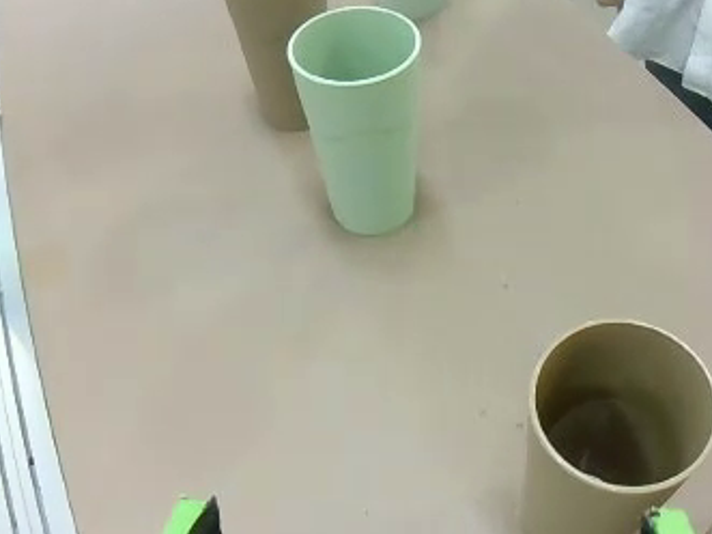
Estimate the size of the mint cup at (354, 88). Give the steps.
Actual span ≈ 17.2 cm
Endpoints: (354, 7), (354, 231)
Span in pixels = 231 − 7 = 224 px
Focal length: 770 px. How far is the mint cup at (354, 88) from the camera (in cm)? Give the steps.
Distance = focal length × actual span ÷ span in pixels = 770 × 17.2 ÷ 224 = 59.1 cm
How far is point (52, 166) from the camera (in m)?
0.686
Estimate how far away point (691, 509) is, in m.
0.454
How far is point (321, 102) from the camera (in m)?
0.488
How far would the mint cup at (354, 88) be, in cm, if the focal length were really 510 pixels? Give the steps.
Distance = focal length × actual span ÷ span in pixels = 510 × 17.2 ÷ 224 = 39.2 cm
